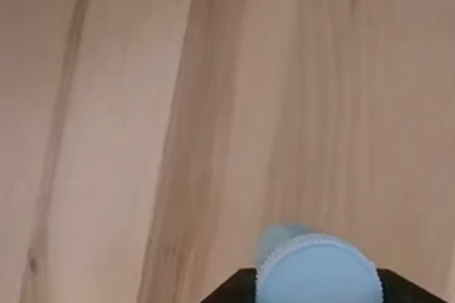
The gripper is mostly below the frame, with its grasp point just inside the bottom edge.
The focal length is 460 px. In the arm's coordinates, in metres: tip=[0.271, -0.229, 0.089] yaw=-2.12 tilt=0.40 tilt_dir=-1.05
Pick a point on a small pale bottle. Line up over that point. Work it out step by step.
Small pale bottle: at (319, 298)
Going straight down, the gripper lands at: (313, 292)
Gap right in the picture ≈ -0.001 m
Gap up in the picture ≈ 0.000 m
Picture right, in the arm's axes = (cos(yaw), sin(yaw)) = (cos(-2.12), sin(-2.12)) = (-0.522, -0.853)
Picture up, in the arm's axes = (-sin(yaw), cos(yaw)) = (0.853, -0.522)
Move = gap right * picture right + gap up * picture up = -0.001 * (-0.522, -0.853) + 0.000 * (0.853, -0.522) = (0.001, 0.001) m
Goal = tip + move = (0.271, -0.229) + (0.001, 0.001) = (0.272, -0.228) m
Distance to move = sqrt(0.001^2 + 0.001^2) = 0.001 m
Lined up before the move (within 0.02 m)? 0.001 < 0.02, so yes
